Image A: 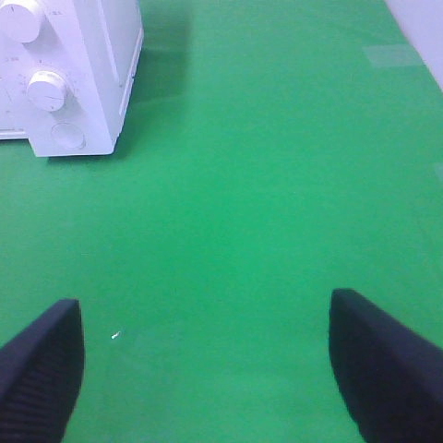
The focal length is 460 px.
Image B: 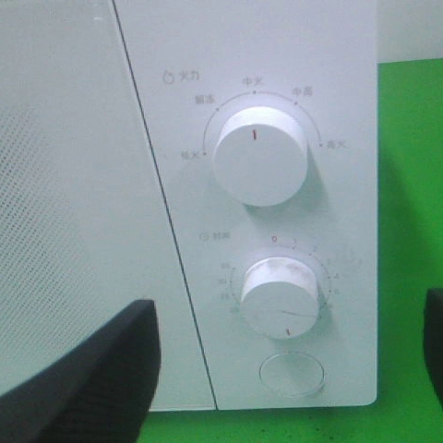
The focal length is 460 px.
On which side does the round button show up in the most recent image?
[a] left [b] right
b
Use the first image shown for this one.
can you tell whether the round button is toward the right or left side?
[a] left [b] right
a
